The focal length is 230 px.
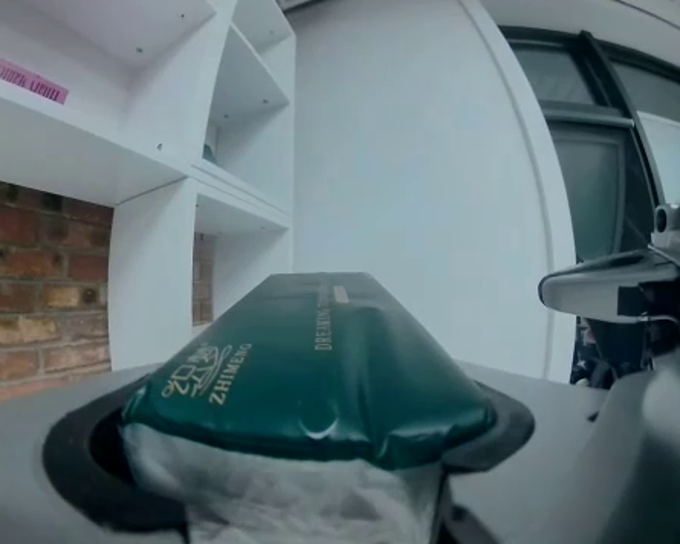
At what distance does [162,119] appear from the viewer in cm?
23.6

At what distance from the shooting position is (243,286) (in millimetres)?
520

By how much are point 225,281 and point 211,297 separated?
7.0 cm

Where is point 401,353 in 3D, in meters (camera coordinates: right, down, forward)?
(0.023, 0.031, 0.086)

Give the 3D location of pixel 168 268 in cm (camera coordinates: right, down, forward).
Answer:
(-20.8, -0.1, 23.6)

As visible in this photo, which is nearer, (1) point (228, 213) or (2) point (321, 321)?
(2) point (321, 321)

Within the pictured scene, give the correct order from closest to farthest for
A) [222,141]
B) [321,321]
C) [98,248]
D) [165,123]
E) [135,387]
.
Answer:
[135,387]
[321,321]
[165,123]
[98,248]
[222,141]

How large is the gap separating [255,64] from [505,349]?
1.049 m

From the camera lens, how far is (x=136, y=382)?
0.061 m

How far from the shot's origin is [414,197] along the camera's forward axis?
0.772 metres

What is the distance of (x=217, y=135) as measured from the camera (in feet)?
1.791

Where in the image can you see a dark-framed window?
(607, 190)

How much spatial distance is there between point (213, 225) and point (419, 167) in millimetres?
702

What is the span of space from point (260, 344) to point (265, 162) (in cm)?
53.9

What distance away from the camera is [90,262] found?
29.9cm

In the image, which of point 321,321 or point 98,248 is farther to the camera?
point 98,248

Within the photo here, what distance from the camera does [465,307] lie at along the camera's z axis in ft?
2.390

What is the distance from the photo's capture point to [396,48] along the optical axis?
771mm
